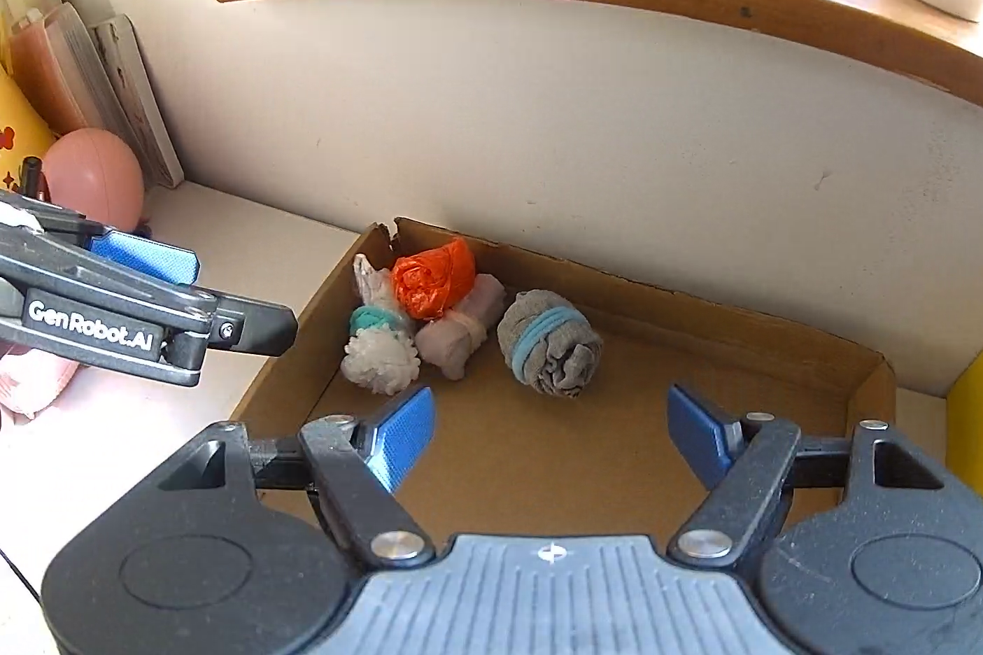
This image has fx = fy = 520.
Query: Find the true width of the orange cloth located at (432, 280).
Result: about 6.6 centimetres
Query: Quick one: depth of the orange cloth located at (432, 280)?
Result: about 38.6 centimetres
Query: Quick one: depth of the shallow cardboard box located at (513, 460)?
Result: about 35.4 centimetres
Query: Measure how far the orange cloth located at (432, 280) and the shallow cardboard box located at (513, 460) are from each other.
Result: about 14.7 centimetres
